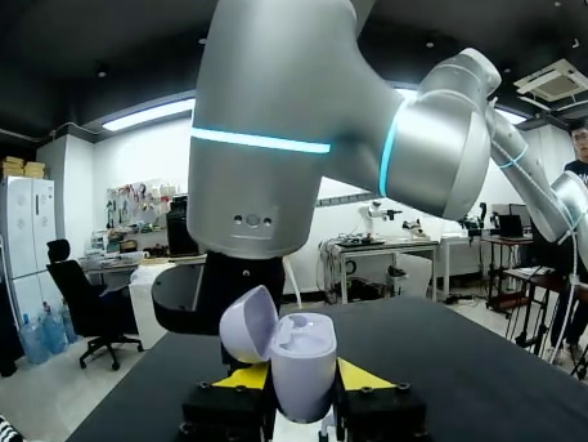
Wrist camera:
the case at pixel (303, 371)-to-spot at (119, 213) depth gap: 303 cm.
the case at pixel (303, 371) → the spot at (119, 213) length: 384 cm.
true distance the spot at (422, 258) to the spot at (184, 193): 274 cm.
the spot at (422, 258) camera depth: 251 cm.
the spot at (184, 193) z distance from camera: 305 cm.
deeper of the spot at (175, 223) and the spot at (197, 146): The spot at (175, 223).
